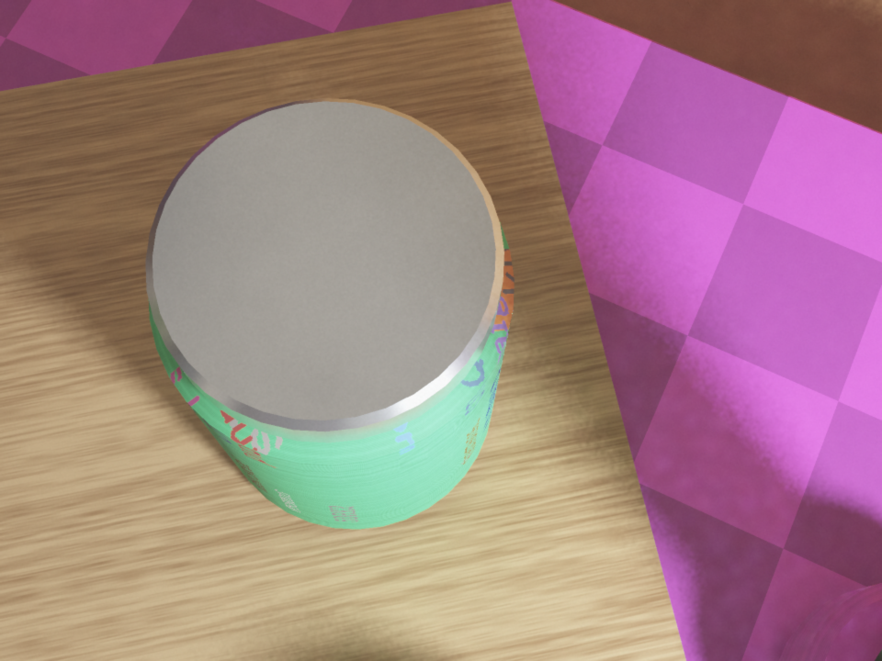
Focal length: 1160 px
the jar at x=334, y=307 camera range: 25.7 centimetres.
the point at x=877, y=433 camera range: 37.9 centimetres.
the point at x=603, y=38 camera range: 42.5 centimetres.
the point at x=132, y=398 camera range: 38.0 centimetres.
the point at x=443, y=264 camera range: 26.0 centimetres.
